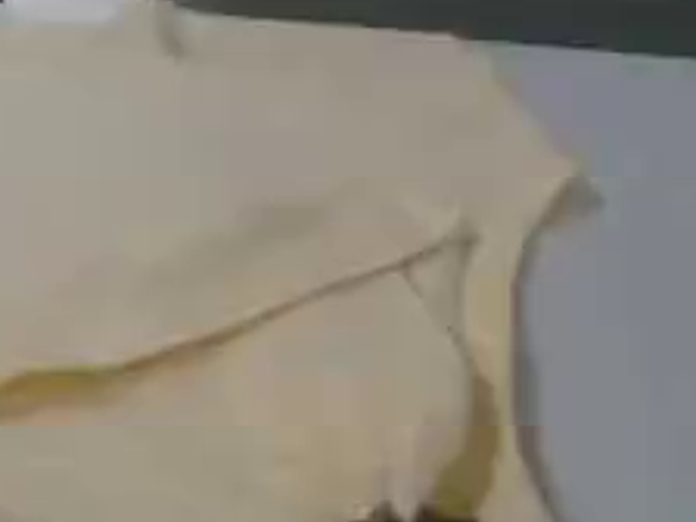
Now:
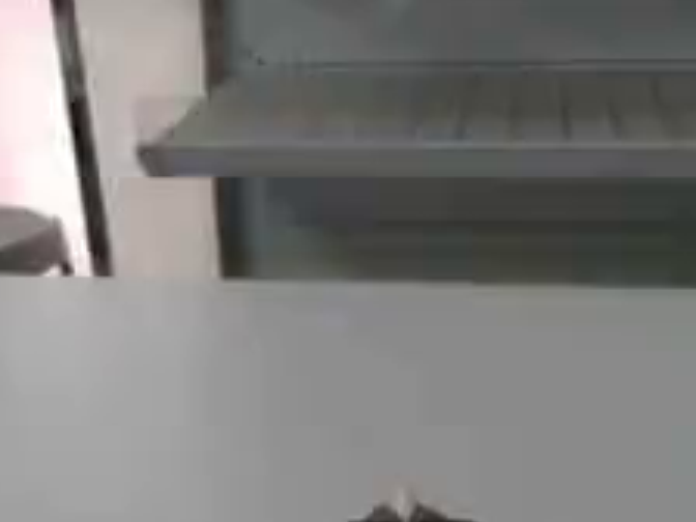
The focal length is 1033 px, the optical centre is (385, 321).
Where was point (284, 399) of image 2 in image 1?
[143, 114]
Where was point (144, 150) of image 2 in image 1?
out of view
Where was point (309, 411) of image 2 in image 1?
[167, 126]
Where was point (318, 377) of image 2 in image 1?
[184, 98]
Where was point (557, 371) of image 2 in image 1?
[438, 108]
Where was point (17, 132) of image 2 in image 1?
out of view
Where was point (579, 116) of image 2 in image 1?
out of view
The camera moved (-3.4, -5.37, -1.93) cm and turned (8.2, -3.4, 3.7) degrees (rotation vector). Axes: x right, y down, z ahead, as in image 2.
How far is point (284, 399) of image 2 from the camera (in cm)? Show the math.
Match in image 1: (143, 114)
Lens distortion: small
Without the rotation = (143, 114) rotated by (-8.2, 3.4, -3.7) degrees = (203, 280)
Disparity in y = 280 - 399 = -119 px
Pixels from centre = 280 - 321 = -41 px
Depth = (focal length * move down - pixels from centre * move ahead) / disparity = (1033 * (-5.37) - (-41) * (-1.93)) / (-119) = (-5547.21 - 79.13) / (-119) = -5626.34 / (-119) = 47.3 cm
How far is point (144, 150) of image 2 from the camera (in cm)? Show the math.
Match in image 1: out of view, so can't triangulate
Depth ≈ 114.2 cm
